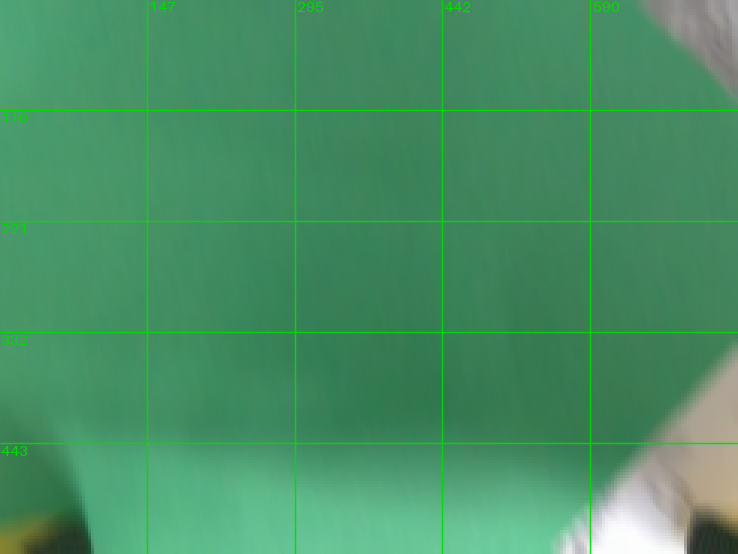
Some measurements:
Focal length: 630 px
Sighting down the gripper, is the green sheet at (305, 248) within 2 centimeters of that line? No
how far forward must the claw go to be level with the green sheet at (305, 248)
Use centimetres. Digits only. 0.9
